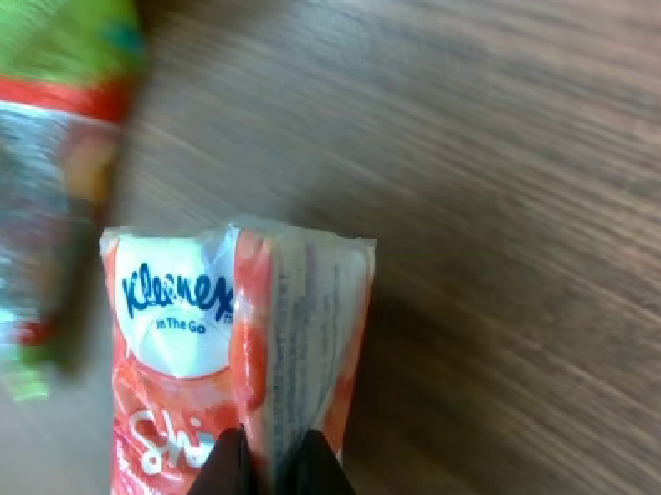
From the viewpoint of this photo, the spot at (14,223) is 155 millimeters away.
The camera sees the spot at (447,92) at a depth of 114 millimeters.
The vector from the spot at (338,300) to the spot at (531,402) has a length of 45 millimeters.
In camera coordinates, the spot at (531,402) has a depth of 108 millimeters.
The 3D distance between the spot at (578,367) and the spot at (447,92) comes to 59 millimeters.
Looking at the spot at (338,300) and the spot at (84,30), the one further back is the spot at (84,30).
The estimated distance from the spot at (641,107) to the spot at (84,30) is 128 millimeters.
